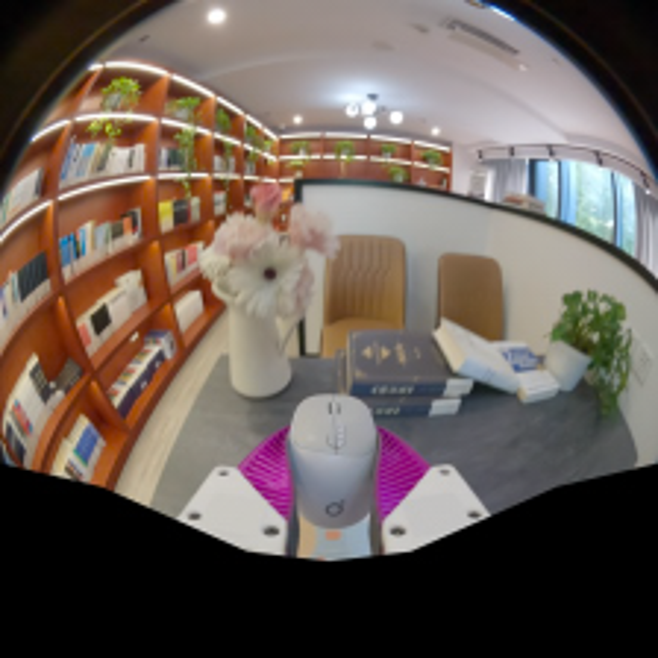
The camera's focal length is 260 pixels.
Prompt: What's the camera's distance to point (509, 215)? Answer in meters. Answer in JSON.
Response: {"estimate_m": 1.017}

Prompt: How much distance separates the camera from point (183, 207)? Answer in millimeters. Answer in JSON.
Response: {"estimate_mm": 1643}

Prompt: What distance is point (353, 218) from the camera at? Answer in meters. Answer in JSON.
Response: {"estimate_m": 1.282}

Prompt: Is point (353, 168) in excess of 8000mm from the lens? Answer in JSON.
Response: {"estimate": false}

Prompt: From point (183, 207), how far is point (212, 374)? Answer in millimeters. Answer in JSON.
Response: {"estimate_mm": 1797}

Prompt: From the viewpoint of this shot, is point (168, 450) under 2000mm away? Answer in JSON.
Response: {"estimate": true}

